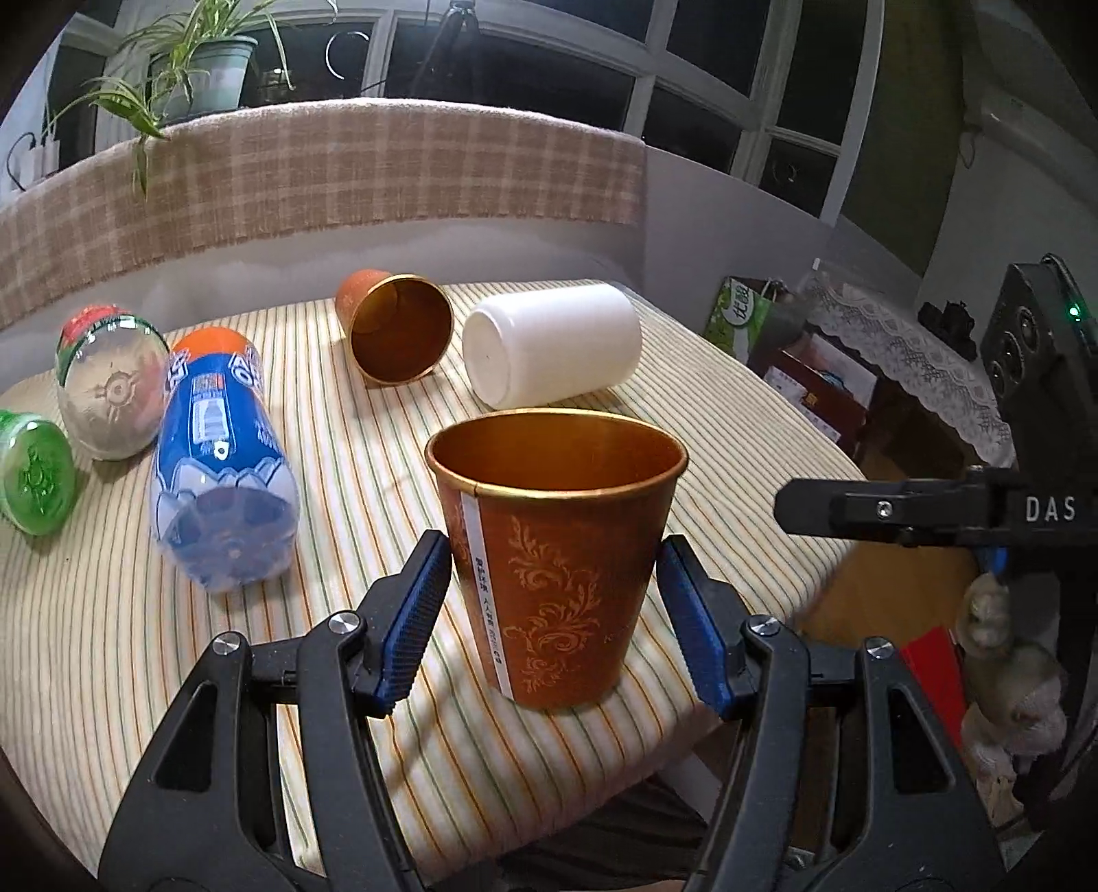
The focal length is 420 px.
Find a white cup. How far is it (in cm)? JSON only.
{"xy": [532, 348], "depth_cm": 21.9}
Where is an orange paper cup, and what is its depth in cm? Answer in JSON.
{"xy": [554, 499], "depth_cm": 8.2}
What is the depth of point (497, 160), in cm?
38.0
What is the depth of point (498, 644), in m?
0.107
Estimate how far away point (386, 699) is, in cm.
6.3
